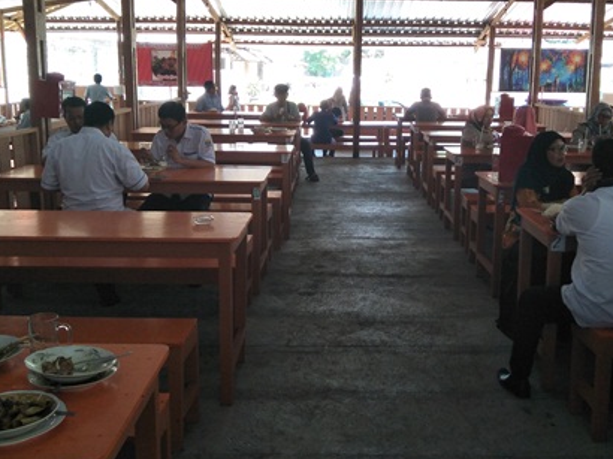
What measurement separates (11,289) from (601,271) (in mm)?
3962

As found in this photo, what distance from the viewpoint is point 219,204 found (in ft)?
19.0

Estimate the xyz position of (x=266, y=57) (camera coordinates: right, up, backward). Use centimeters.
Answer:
(-133, 581, -2379)

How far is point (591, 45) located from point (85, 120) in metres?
6.59

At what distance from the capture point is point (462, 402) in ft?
11.3

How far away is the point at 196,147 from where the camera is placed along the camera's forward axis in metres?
5.56

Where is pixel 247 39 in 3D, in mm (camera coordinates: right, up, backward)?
(-1436, 4644, -17223)

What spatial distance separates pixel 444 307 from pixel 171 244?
2344mm

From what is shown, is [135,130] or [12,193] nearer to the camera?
[12,193]

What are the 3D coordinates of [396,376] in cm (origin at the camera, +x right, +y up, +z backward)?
(48, -78, -376)

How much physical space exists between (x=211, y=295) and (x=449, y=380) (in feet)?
6.68

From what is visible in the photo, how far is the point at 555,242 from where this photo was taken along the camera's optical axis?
3309 mm

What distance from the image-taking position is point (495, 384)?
363cm

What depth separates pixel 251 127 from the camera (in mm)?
9538

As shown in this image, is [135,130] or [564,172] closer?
[564,172]

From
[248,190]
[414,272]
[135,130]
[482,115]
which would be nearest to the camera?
[248,190]

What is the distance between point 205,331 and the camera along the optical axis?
14.6ft

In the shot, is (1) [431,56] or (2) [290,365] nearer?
(2) [290,365]

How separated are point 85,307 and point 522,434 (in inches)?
118

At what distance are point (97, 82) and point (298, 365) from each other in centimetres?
1052

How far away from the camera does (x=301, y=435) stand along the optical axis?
3.15m

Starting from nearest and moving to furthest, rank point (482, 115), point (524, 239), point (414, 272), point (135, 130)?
point (524, 239) < point (414, 272) < point (482, 115) < point (135, 130)

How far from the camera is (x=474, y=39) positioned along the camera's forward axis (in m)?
16.1
